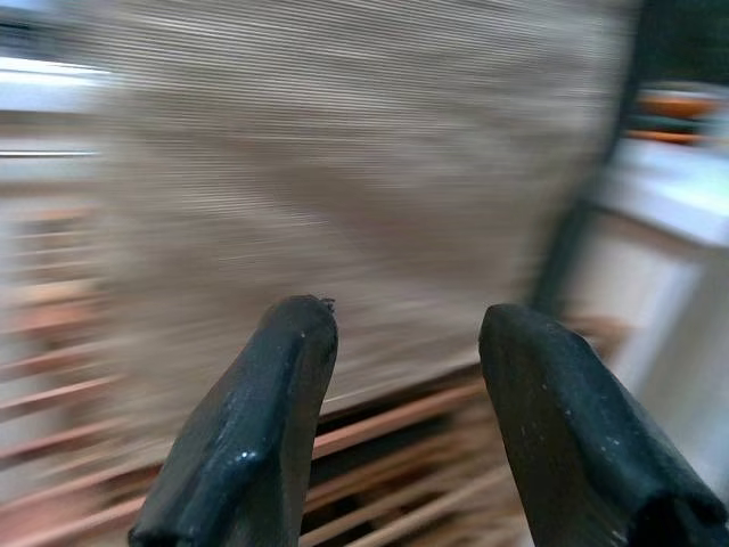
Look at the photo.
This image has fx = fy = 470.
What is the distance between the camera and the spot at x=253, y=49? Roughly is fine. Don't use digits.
one hundred eighty-five millimetres
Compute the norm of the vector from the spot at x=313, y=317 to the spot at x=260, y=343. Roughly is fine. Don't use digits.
thirteen millimetres
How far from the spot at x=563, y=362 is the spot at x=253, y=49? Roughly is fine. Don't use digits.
one hundred seventy-four millimetres
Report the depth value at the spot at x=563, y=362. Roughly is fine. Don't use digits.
sixty-nine millimetres
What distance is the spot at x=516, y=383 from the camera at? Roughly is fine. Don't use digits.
eighty-one millimetres
